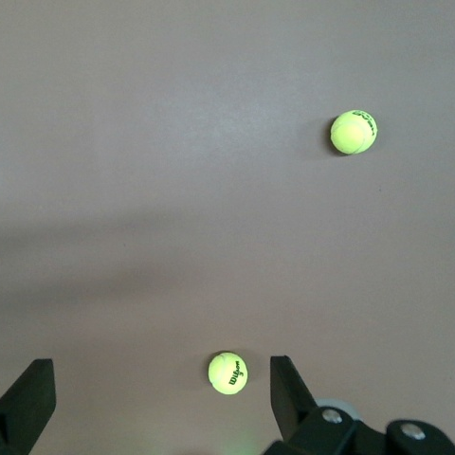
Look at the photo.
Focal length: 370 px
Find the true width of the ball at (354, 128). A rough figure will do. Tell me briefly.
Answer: About 66 mm.
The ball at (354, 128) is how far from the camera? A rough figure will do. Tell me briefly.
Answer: Estimated at 553 mm.
